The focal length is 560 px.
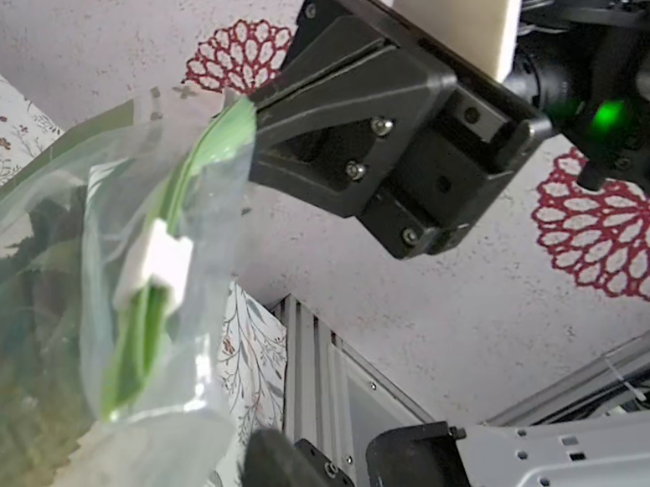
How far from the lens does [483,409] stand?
0.854 metres

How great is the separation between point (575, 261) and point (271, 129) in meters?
0.613

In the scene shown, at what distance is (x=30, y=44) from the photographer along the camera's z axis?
2.062 ft

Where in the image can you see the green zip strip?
[209,157]

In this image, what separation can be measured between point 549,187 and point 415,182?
50.6cm

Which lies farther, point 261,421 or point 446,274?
point 446,274

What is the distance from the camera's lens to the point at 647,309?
30.51 inches

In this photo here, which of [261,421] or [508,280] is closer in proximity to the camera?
[261,421]

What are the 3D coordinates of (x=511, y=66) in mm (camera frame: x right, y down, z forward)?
(71, -69, 262)

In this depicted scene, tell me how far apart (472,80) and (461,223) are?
0.169ft

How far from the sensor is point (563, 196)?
2.346ft

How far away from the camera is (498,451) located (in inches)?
19.19

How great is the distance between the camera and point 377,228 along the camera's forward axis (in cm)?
24.7

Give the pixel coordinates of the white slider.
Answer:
[162, 264]

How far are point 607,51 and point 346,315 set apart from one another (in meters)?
0.542

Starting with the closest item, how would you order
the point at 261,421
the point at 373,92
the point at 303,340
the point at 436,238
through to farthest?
the point at 373,92, the point at 436,238, the point at 261,421, the point at 303,340

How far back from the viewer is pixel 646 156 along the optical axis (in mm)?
308

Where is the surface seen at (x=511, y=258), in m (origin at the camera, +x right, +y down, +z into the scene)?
(0.190, 0.009, 0.753)

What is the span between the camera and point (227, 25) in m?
0.626
